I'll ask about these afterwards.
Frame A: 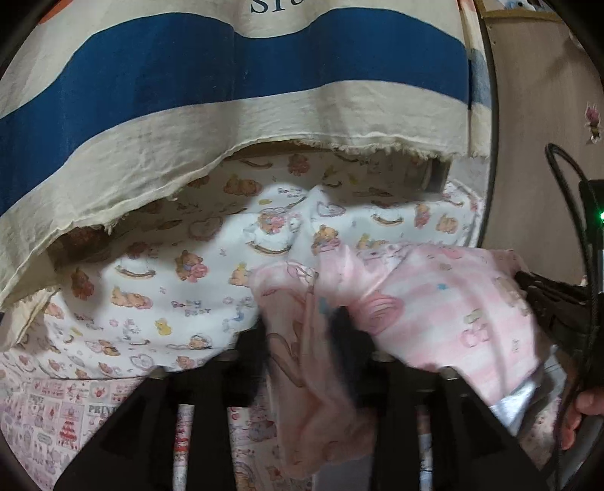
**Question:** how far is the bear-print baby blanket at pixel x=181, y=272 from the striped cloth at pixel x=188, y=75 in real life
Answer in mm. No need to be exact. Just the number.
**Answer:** 159

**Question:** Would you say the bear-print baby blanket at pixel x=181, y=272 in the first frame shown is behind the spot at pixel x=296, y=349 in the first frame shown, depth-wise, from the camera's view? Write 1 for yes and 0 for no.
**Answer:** 1

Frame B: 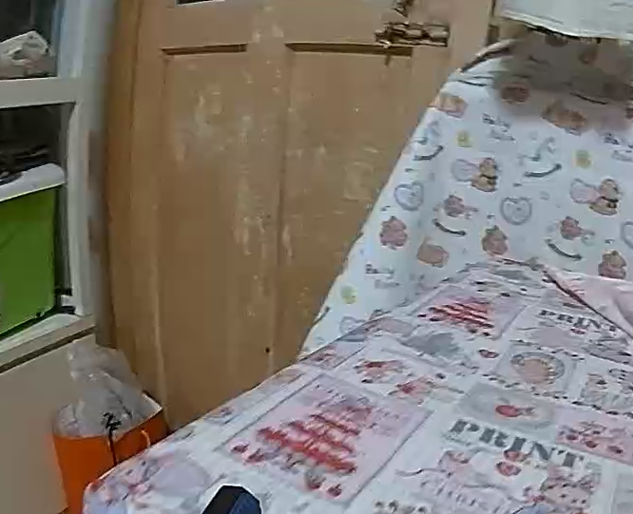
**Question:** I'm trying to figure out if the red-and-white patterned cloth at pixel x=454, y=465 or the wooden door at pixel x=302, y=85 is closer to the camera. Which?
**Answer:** red-and-white patterned cloth

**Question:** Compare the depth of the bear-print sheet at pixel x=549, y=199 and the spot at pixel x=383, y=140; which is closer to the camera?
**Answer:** bear-print sheet at pixel x=549, y=199

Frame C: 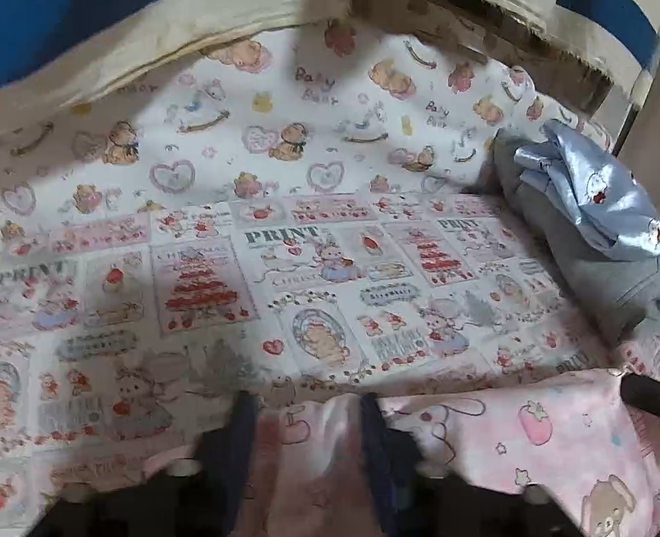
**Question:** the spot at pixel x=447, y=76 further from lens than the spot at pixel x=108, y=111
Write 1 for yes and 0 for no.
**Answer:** 1

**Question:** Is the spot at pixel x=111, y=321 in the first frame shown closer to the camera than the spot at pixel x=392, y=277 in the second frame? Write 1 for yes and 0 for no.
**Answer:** 1

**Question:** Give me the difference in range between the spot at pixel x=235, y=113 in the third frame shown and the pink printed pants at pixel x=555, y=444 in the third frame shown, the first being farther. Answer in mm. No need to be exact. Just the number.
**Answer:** 127

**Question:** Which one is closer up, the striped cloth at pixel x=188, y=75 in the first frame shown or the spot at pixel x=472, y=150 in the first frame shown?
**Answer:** striped cloth at pixel x=188, y=75 in the first frame shown

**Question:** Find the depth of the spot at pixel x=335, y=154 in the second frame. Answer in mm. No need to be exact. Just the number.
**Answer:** 911

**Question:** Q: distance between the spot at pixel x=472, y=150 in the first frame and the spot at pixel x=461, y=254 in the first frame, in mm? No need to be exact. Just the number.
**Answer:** 126

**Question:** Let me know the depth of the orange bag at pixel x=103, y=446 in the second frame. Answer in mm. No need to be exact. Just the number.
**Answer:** 1022

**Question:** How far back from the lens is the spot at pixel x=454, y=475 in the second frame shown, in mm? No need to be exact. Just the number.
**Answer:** 185

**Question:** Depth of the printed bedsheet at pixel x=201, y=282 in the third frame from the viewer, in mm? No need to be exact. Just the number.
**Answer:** 194

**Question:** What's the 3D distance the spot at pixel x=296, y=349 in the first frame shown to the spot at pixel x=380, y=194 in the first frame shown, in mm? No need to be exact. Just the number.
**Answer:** 226

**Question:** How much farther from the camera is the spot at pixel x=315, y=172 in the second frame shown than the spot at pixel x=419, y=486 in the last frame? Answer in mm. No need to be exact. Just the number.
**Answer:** 871

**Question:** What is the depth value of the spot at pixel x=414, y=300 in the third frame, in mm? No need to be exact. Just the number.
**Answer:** 225

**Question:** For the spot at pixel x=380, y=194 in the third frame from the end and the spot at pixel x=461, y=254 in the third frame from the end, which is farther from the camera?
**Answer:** spot at pixel x=380, y=194 in the third frame from the end

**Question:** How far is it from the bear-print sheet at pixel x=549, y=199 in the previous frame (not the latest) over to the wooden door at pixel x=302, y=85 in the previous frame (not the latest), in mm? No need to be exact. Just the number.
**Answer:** 492

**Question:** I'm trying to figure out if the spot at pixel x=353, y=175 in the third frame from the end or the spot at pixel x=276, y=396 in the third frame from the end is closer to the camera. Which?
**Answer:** spot at pixel x=276, y=396 in the third frame from the end

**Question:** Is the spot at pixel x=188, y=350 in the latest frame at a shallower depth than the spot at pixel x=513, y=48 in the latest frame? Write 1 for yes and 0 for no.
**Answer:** 1

